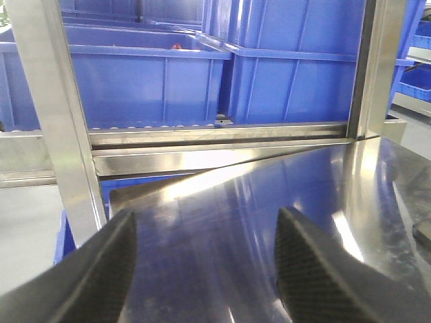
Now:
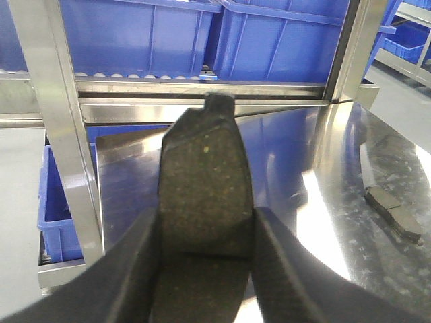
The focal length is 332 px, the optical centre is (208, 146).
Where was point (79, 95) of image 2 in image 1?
[93, 148]
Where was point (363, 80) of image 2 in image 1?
[387, 116]
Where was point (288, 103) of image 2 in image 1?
[310, 143]
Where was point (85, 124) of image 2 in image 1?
[99, 177]
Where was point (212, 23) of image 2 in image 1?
[223, 70]
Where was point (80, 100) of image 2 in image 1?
[93, 153]
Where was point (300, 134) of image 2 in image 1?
[328, 173]
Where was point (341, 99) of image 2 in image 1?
[366, 135]
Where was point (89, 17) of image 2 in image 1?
[102, 73]
